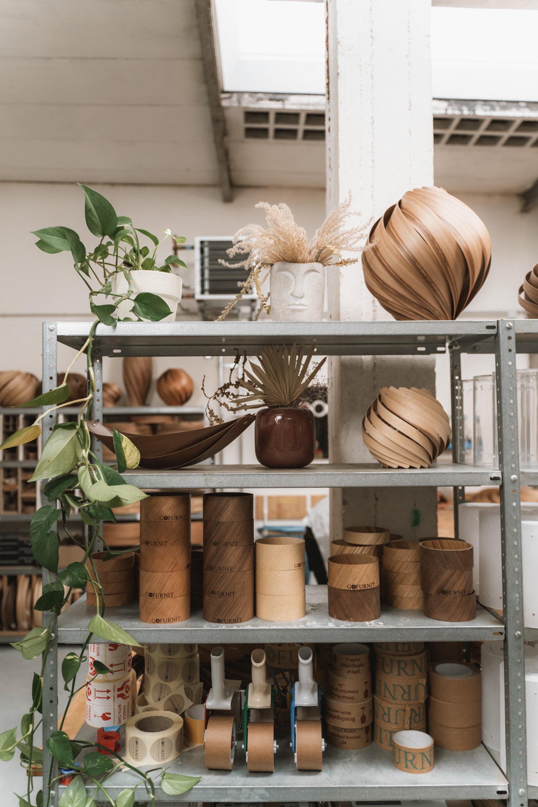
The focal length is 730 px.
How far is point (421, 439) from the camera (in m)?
1.544
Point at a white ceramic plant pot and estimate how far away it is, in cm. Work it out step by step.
Pixel: (151, 286)
Opposite edges: (112, 287), (181, 291)
Span in the image = sqrt((181 - 112)^2 + (291 - 287)^2) = 69 px
Real span: about 14.5 cm
Distance from the camera = focal length * real span / span in the image = 730 * 14.5 / 69 = 153.4 cm
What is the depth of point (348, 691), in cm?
156.5
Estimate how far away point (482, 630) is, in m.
1.454
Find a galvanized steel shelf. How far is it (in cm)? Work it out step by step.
Pixel: (289, 631)
Opposite edges: (60, 625), (502, 628)
Span in the image = sqrt((502 - 60)^2 + (628 - 625)^2) = 442 px
Real span: about 87.6 cm
Distance from the camera = focal length * real span / span in the image = 730 * 87.6 / 442 = 144.7 cm
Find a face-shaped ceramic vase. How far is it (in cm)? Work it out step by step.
Pixel: (297, 291)
Opposite edges: (297, 263), (298, 321)
Span in the image = sqrt((298 - 297)^2 + (321 - 263)^2) = 58 px
Real span: about 12.2 cm
Distance from the camera = focal length * real span / span in the image = 730 * 12.2 / 58 = 153.6 cm
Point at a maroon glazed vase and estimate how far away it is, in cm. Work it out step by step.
Pixel: (285, 436)
Opposite edges: (276, 407), (293, 467)
Span in the image = sqrt((293 - 276)^2 + (467 - 407)^2) = 62 px
Real span: about 13.5 cm
Distance from the camera = focal length * real span / span in the image = 730 * 13.5 / 62 = 159.0 cm
